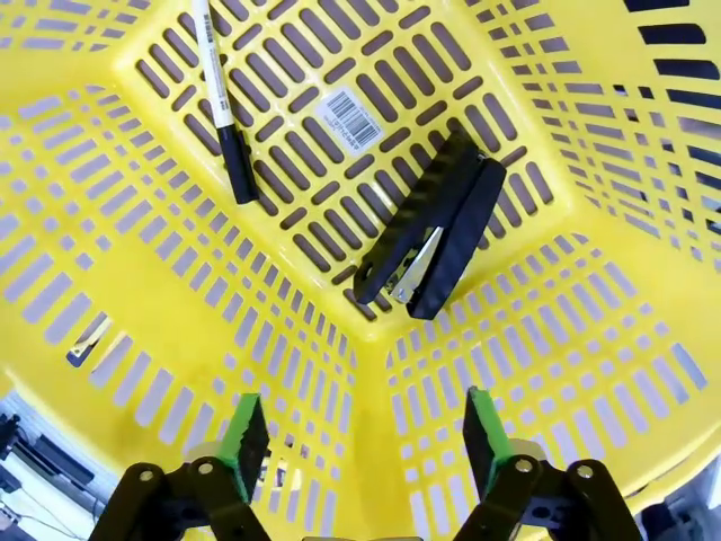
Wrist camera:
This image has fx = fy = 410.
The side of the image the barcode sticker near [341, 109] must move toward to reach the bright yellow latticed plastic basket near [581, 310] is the right.
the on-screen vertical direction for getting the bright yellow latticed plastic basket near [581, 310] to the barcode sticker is up
